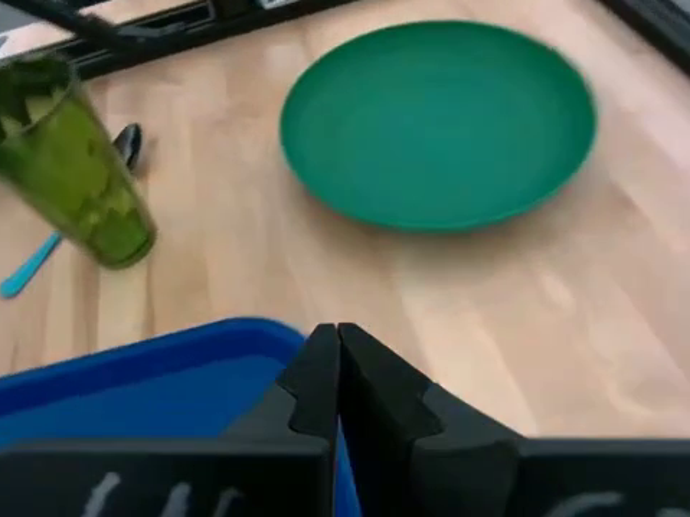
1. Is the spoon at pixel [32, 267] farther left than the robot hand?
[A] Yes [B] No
[A]
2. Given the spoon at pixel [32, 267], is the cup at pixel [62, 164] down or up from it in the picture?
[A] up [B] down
[A]
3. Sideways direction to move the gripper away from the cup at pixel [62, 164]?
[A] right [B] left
[A]
